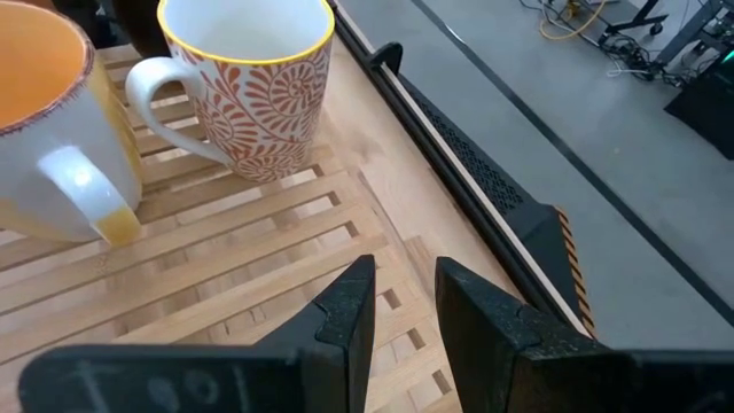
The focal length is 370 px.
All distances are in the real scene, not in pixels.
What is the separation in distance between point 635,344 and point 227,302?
1606mm

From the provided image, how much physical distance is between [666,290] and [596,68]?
1527mm

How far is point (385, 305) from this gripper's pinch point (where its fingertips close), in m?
0.13

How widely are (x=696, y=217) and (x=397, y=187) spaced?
197.7 centimetres

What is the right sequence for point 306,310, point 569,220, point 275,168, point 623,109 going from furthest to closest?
point 623,109 → point 569,220 → point 275,168 → point 306,310

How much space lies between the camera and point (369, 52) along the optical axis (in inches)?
23.93

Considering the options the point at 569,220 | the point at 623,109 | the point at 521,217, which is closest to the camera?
the point at 521,217

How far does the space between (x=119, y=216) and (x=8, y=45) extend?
0.10 meters

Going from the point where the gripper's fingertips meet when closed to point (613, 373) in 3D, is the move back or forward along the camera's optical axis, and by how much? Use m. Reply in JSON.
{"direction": "back", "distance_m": 0.071}

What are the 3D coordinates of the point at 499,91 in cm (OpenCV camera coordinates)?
(71.4, -65.3, 207.2)

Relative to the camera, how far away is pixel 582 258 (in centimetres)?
153.0

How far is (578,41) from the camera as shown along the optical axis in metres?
2.50

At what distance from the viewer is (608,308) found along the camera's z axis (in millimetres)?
1415

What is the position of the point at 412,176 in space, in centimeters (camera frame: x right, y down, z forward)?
(5.5, -4.3, 50.5)

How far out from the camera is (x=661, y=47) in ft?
8.36

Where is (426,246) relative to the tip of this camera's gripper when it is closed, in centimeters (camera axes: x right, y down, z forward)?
(5.5, 2.7, 34.0)

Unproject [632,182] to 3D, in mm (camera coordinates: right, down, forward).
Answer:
(1295, -124, 1830)

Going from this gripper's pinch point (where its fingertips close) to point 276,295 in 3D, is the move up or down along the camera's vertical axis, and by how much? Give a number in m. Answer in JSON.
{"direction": "down", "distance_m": 0.033}

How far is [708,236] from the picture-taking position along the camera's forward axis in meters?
1.69

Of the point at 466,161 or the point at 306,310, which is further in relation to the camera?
the point at 466,161

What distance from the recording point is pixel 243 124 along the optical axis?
200mm

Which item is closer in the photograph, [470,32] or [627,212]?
[627,212]

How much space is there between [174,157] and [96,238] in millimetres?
73

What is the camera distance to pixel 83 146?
15.7cm

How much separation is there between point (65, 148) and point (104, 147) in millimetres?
19

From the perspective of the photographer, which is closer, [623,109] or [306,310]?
[306,310]

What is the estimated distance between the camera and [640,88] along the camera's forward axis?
2315 mm
